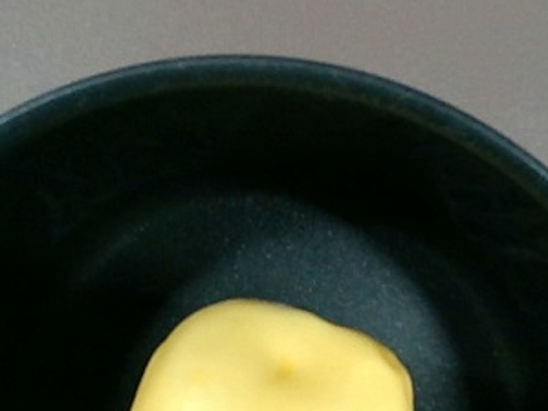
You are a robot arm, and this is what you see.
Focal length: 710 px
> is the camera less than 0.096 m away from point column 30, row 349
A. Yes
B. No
B
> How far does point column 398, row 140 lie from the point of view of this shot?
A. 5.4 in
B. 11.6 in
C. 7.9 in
A
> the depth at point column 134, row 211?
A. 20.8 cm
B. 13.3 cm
A
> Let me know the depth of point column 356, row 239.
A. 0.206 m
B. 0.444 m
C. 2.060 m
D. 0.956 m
A
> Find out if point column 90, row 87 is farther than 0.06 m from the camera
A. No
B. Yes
B
